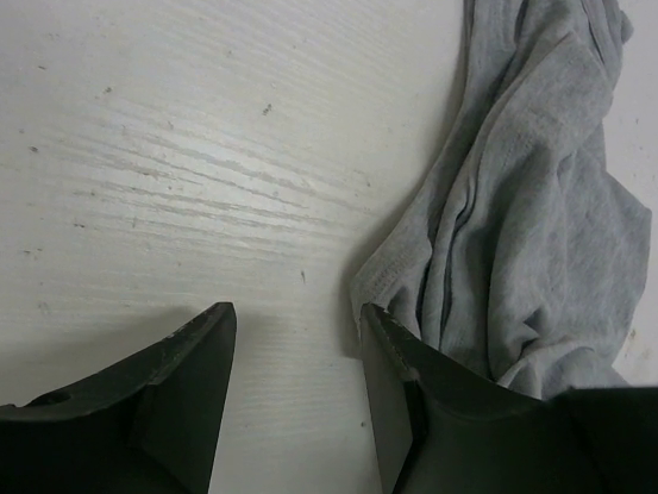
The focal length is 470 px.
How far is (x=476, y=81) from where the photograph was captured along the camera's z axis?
9.49 inches

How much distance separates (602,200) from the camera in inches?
11.53

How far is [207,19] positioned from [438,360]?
0.140 meters

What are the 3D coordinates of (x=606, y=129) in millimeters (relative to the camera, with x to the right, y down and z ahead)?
(194, -82, 332)

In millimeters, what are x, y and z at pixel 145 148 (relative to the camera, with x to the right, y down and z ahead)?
(-60, -33, 151)

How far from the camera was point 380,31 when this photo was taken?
21.0 cm

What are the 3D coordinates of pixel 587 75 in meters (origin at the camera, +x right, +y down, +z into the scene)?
(0.128, -0.085, 0.237)

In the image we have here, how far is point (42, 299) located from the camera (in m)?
0.134

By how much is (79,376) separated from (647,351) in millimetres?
418

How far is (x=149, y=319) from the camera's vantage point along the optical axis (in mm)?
152

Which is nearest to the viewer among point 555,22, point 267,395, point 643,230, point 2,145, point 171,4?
point 2,145

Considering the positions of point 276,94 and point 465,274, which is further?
point 465,274

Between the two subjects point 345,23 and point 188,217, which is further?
point 345,23

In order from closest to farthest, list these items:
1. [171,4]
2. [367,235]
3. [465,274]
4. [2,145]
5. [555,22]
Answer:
1. [2,145]
2. [171,4]
3. [367,235]
4. [465,274]
5. [555,22]

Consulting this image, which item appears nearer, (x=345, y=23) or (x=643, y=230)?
(x=345, y=23)

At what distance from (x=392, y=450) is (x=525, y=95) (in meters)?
0.189

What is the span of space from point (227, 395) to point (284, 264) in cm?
5.4

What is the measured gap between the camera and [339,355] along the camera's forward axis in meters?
0.199

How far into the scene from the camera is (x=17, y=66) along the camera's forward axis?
130mm

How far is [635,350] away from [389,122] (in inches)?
11.73

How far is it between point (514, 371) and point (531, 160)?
0.313 feet

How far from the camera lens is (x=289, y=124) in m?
0.183

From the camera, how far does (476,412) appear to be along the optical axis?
0.063m
